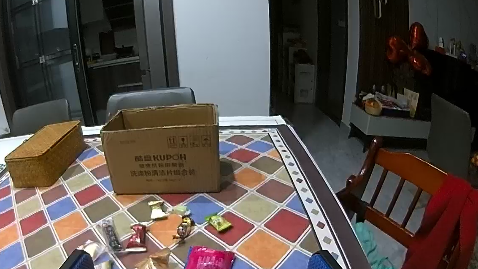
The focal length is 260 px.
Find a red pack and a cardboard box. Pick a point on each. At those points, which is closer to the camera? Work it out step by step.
Red pack: at (205, 261), depth ≈ 35.6 cm
Cardboard box: at (158, 150), depth ≈ 49.5 cm
Depths: 35.6 < 49.5
Closer: red pack
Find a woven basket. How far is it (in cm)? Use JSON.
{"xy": [43, 158], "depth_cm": 57.9}
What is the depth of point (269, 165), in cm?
63.0
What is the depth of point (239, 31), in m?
1.44
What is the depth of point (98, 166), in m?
0.69
